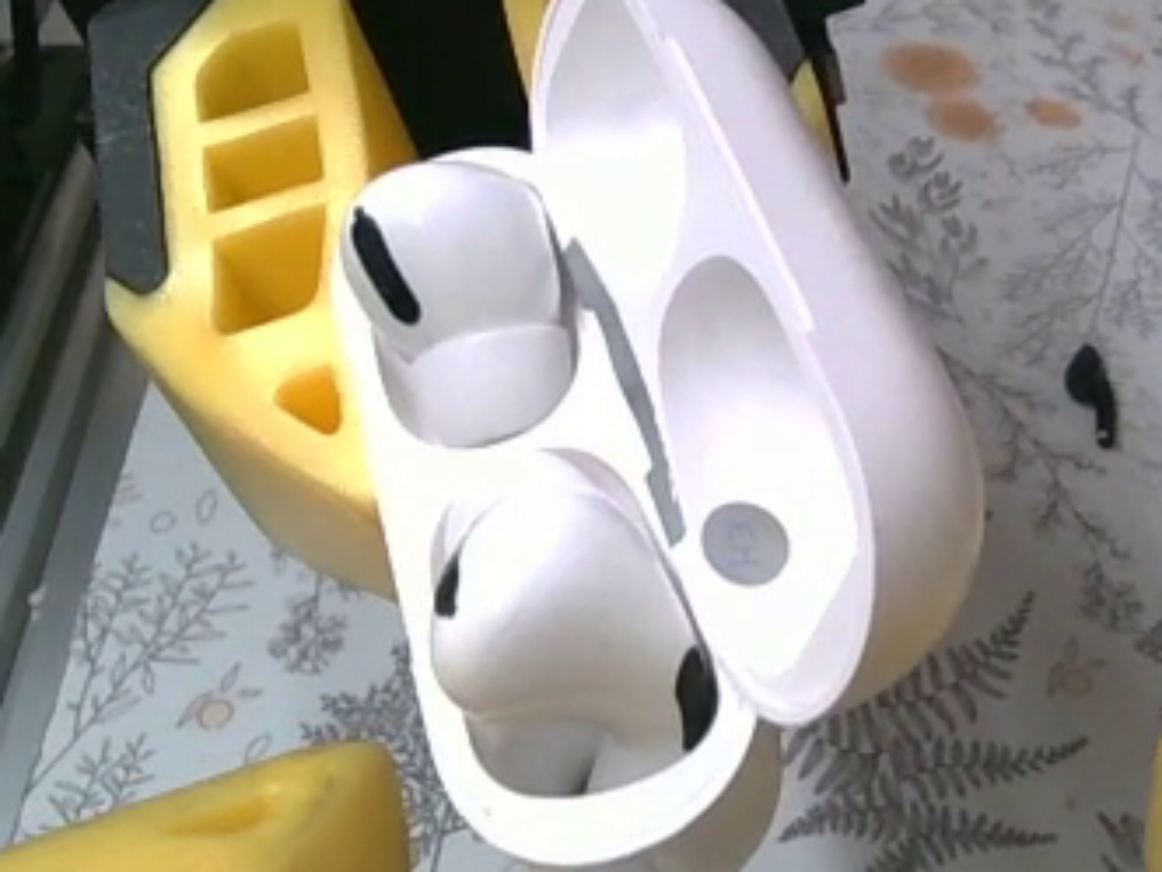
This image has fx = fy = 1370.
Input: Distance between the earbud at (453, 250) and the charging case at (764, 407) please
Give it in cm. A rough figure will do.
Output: 3 cm
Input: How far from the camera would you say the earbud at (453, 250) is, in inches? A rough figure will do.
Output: 4 in
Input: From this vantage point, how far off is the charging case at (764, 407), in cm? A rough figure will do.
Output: 9 cm
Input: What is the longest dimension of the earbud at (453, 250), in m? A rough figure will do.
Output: 0.02 m
